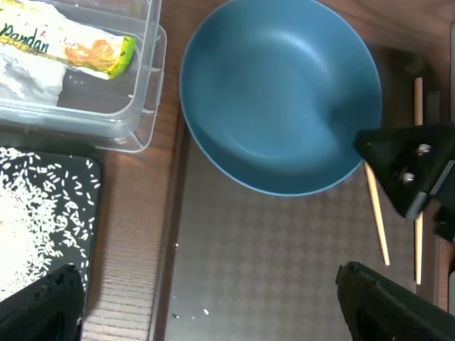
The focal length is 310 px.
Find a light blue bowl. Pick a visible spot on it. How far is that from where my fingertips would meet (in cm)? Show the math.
Where the fingertips would meet: at (205, 280), depth ≈ 9.5 cm
Light blue bowl: at (280, 83), depth ≈ 34.1 cm
Ahead = object depth − fingertip depth = 34.1 − 9.5 = 24.6 cm
Right of the fingertips ≈ 8.1 cm
Down from the fingertips ≈ -13.1 cm
Total distance = √(ahead² + right² + down²) = √(24.6² + 8.1² + (-13.1)²) = 29.0 cm
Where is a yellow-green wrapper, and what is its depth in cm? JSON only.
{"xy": [23, 24], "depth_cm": 28.6}
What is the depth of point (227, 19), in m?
0.304
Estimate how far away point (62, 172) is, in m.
0.297
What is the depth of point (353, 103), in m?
0.322
